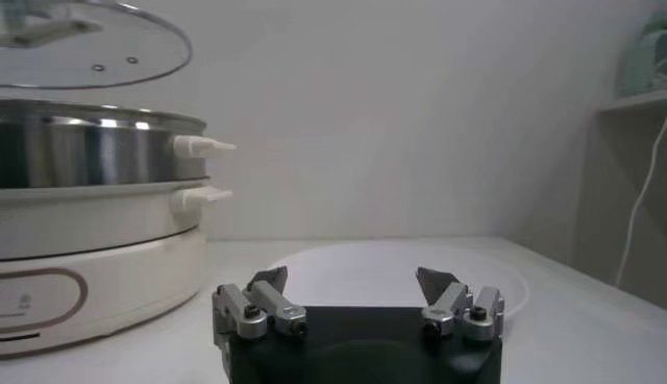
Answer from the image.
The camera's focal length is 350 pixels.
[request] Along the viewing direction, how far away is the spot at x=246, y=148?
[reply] about 717 millimeters
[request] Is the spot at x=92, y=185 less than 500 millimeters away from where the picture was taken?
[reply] yes
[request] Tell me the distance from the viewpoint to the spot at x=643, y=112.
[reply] about 685 millimeters
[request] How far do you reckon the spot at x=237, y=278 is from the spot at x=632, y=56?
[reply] about 859 millimeters
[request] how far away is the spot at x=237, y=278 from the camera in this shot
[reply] about 506 millimeters
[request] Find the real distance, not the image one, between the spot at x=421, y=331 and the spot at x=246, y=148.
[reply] about 631 millimeters
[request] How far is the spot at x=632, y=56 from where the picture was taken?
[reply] about 689 millimeters
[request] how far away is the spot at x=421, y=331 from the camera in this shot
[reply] about 148 millimeters
